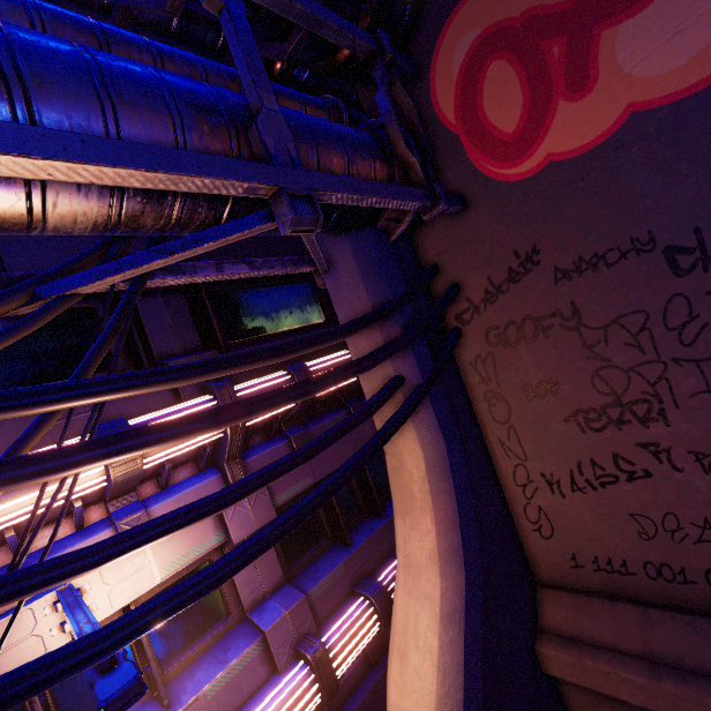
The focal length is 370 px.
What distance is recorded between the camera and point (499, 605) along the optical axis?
550 centimetres

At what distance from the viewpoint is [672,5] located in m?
3.84

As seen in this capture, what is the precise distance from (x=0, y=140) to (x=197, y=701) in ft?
22.9

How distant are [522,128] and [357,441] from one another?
653 centimetres

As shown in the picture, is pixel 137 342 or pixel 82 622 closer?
pixel 82 622

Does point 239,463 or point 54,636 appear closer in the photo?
point 54,636

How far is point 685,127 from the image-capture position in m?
3.98

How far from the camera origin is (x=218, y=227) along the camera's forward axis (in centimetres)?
320

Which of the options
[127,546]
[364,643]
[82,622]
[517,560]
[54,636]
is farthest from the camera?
[364,643]

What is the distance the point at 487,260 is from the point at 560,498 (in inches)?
151

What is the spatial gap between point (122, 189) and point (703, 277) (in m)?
5.79

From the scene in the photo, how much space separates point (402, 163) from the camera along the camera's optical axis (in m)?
5.00

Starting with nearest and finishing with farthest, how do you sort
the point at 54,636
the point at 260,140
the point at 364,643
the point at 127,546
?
the point at 127,546
the point at 260,140
the point at 54,636
the point at 364,643

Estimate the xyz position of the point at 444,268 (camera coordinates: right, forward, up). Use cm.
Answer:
(147, 613, 144)

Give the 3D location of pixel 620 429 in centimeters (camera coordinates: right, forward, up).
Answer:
(355, 501, -100)

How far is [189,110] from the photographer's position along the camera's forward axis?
299 cm

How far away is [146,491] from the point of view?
585 centimetres

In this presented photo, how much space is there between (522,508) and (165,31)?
8.87 metres

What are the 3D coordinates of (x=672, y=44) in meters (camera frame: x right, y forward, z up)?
(3.28, 3.90, 3.22)

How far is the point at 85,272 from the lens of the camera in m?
3.14

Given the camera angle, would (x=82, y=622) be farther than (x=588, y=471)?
No

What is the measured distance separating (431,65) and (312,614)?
925cm

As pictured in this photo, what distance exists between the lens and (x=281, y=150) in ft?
10.6
